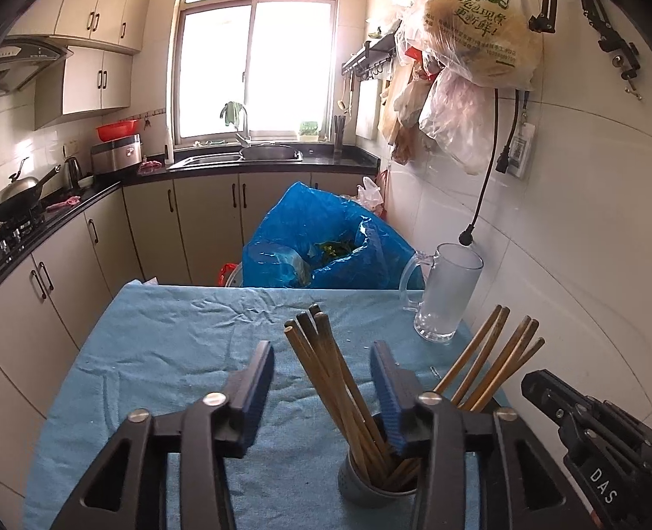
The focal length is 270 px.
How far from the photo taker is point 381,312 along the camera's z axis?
476 mm

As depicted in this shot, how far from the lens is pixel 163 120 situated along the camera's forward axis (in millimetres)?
1444

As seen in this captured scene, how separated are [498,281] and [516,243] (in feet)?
0.329

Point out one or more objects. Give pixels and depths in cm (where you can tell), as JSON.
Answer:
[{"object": "small grey cup", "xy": [369, 490], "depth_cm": 14.9}, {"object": "frosted glass mug", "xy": [445, 292]}, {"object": "blue plastic bag", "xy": [325, 245], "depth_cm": 79.6}, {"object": "blue cloth", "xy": [173, 348], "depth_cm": 35.3}]

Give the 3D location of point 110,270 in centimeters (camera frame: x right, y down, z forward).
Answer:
(-116.6, 1.3, 110.1)

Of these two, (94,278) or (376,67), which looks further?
(376,67)

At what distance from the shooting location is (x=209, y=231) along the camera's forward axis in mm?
1385

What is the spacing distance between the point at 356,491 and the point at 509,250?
0.523 metres

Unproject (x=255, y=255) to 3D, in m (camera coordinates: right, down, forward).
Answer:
(-0.179, -0.025, 0.660)

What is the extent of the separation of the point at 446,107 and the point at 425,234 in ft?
1.489

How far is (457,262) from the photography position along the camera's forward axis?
1.273ft

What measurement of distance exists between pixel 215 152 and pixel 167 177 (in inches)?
21.20

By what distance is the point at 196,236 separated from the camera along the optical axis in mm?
1390

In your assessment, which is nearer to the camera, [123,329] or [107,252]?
[123,329]

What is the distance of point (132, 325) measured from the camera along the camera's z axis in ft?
1.233

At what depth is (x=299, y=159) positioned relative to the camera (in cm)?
139.0

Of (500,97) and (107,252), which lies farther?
(107,252)

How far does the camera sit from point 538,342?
14.4 centimetres
